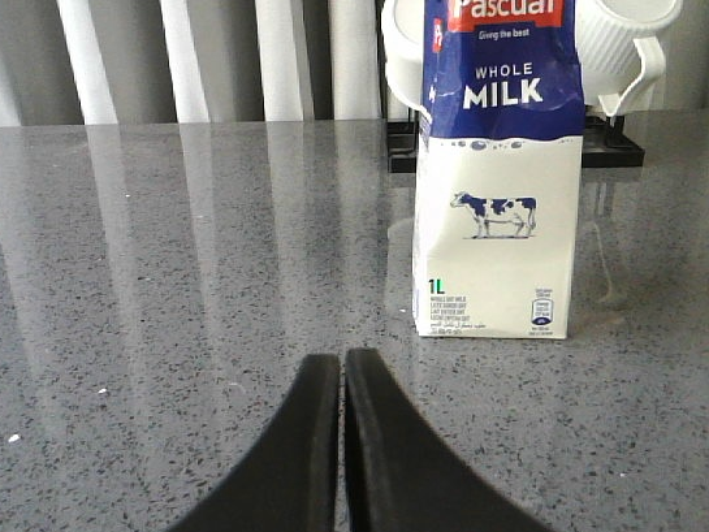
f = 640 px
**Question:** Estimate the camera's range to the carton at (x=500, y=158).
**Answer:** Approx. 0.272 m.

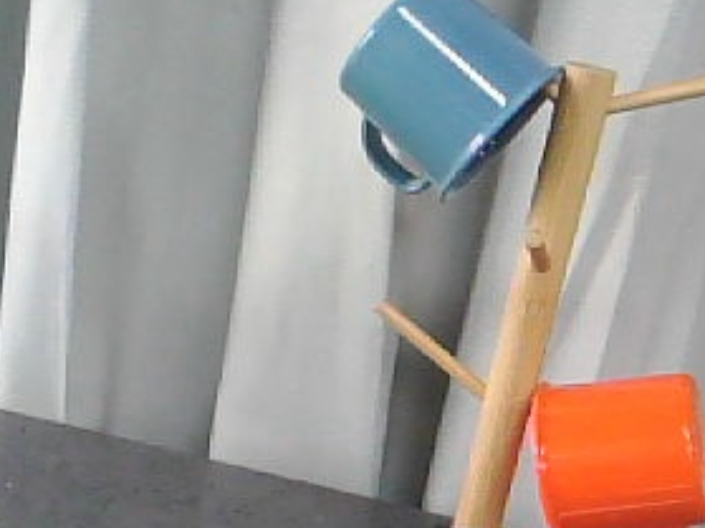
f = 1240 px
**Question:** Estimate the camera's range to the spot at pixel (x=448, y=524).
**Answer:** Approx. 0.704 m.

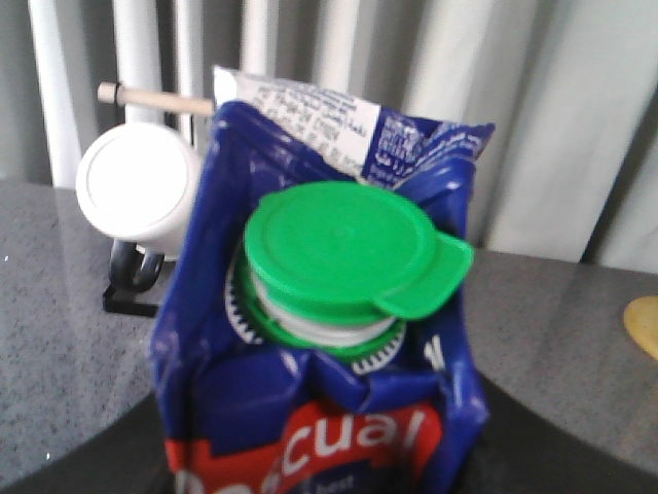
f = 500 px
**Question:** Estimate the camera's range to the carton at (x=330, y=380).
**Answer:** Approx. 0.069 m.

